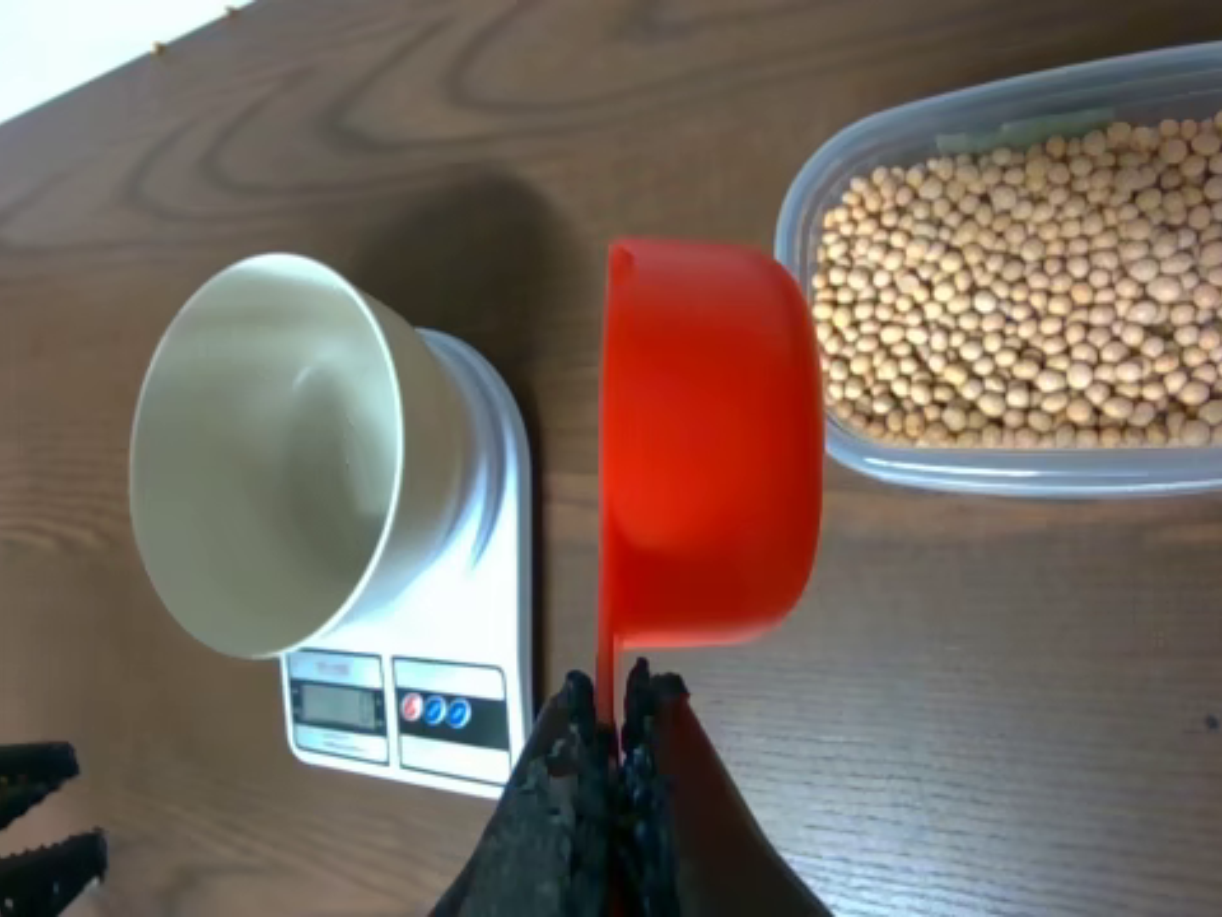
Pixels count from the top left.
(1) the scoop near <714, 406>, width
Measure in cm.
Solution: About 2.7cm
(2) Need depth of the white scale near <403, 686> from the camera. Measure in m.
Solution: About 0.398m
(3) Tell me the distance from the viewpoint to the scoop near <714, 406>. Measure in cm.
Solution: About 9.9cm
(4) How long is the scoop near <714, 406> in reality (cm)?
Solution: About 5.3cm
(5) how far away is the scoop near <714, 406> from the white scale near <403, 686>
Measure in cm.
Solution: About 33.7cm
